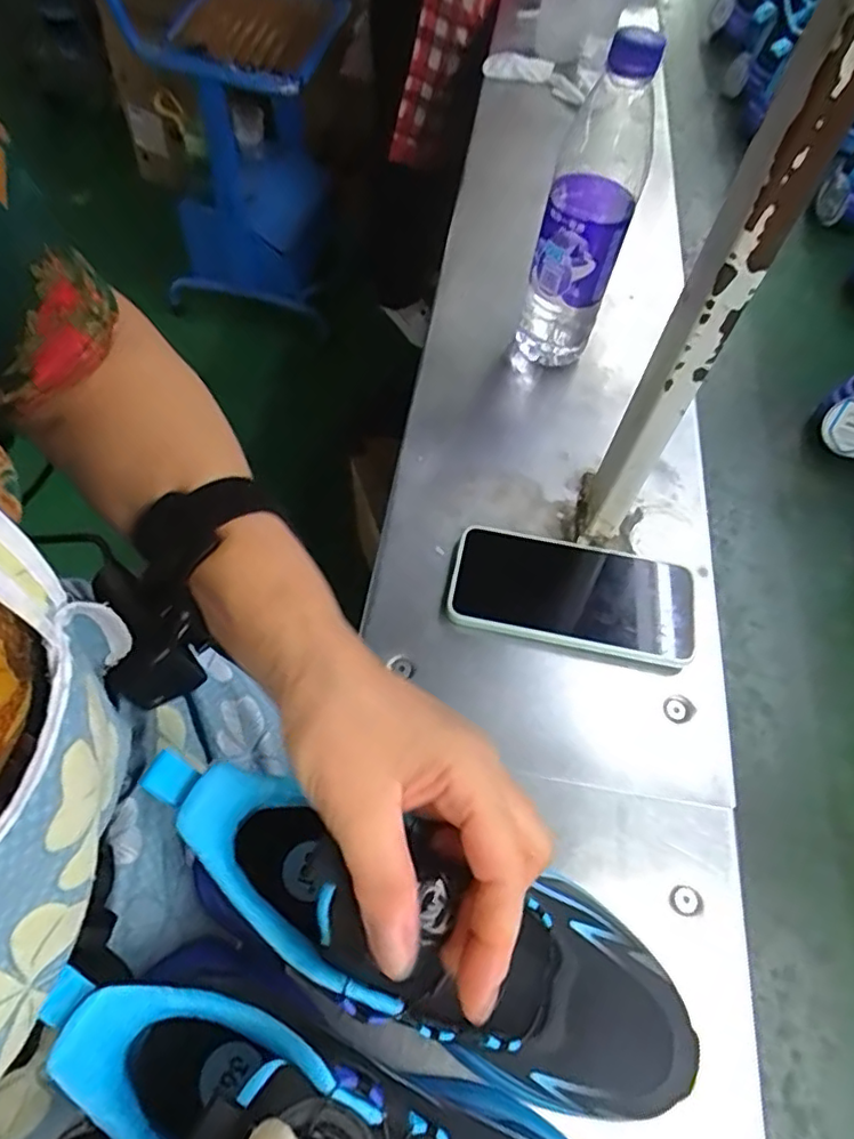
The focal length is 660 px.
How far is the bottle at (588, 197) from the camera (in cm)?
50.1
